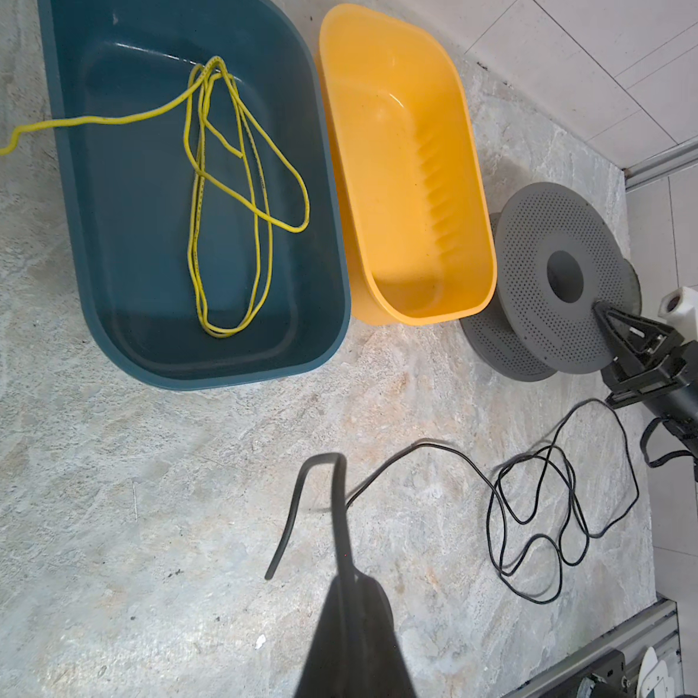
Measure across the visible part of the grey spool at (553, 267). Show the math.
Physical span: about 20.4 cm
Opposite edges: (513, 196), (608, 362)
Span in pixels = sqrt((608 - 513)^2 + (362 - 196)^2) = 191 px
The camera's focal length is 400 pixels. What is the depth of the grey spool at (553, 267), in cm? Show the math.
Depth = focal length * physical span / span in pixels = 400 * 20.4 / 191 = 42.7 cm
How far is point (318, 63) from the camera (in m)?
0.295
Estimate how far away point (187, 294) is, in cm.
28.4
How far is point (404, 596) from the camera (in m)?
0.372
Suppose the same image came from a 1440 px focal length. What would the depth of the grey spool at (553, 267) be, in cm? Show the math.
Depth = focal length * physical span / span in pixels = 1440 * 20.4 / 191 = 153.8 cm
